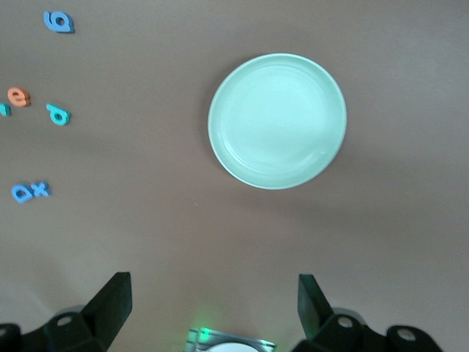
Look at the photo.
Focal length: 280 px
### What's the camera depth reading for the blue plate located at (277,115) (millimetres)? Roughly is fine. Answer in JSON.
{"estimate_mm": 426}

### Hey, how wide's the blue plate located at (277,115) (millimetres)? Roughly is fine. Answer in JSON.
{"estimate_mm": 198}

